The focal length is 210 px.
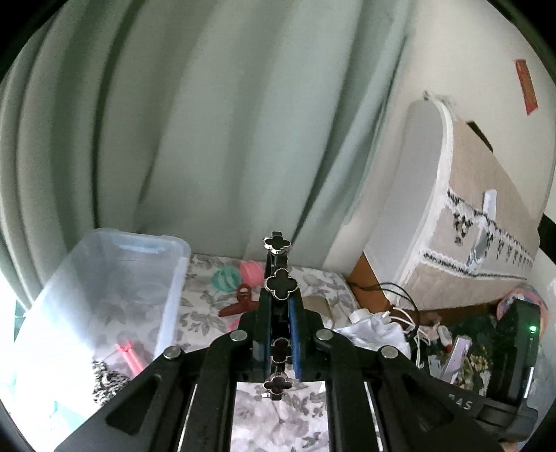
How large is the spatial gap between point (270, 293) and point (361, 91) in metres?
0.44

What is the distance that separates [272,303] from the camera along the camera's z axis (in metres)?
0.11

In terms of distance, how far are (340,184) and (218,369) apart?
45.5 centimetres

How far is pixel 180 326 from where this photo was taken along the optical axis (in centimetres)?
36.0

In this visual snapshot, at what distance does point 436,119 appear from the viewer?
30.7 cm

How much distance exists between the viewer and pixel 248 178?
1.427 ft

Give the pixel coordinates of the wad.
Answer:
(375, 330)

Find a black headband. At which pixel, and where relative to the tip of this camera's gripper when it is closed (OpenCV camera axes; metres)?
(281, 283), offset (0.003, -0.011, -0.017)

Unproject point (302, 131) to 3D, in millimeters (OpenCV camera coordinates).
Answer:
(51, -208, 375)

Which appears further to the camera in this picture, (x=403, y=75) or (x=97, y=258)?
(x=403, y=75)

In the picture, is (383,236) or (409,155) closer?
(409,155)

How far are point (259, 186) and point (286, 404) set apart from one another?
42.4 cm

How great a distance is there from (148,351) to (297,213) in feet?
1.39

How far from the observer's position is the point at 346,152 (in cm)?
40.6

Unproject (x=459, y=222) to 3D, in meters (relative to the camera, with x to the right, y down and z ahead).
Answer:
(0.402, -0.037, 0.342)

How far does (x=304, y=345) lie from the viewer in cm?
7.9

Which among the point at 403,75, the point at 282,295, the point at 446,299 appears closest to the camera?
the point at 282,295

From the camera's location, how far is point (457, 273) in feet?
1.27

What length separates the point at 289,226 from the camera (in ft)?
1.66
